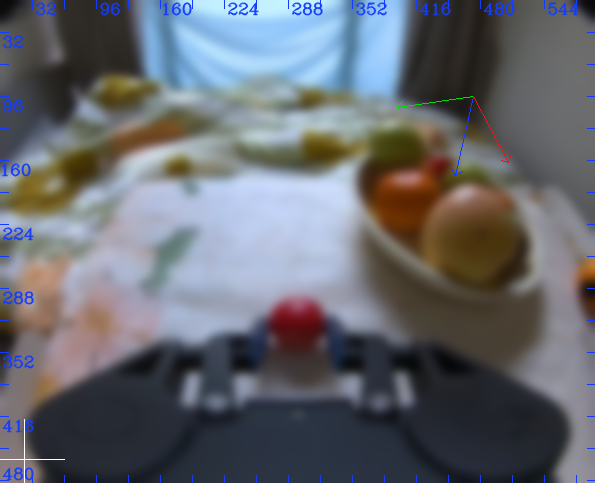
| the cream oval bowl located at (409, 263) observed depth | 16.3 cm |
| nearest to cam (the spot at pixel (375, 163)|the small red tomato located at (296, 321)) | The small red tomato located at (296, 321) |
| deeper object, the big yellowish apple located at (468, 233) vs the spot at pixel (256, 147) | The spot at pixel (256, 147) |
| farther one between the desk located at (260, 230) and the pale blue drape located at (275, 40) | The pale blue drape |
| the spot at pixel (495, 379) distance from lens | 6.1 cm |
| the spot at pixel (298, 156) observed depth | 60.1 cm |
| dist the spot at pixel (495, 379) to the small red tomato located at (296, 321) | 9.7 cm |
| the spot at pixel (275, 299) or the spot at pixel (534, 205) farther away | The spot at pixel (534, 205) |
